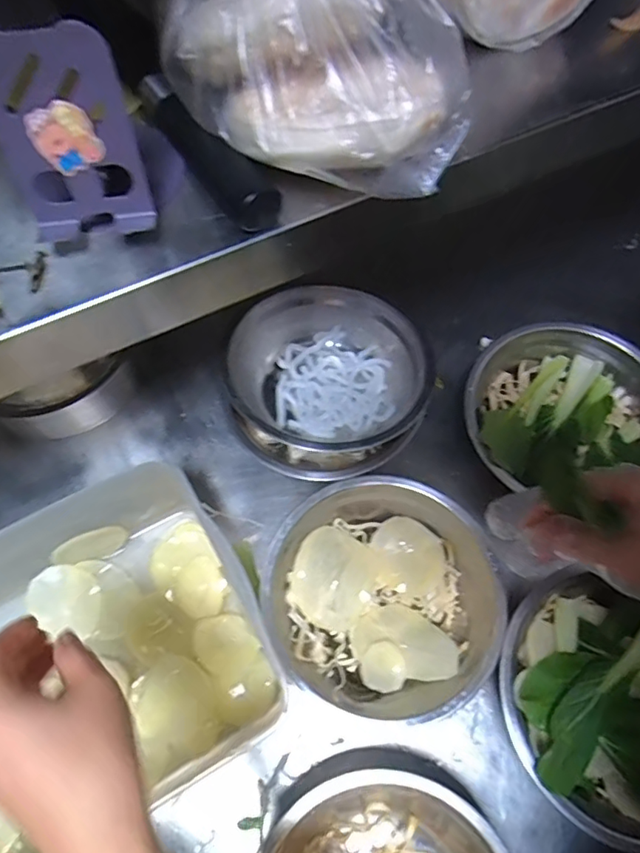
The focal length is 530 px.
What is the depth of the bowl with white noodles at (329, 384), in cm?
52.2
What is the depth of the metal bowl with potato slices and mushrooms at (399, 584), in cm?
46.0
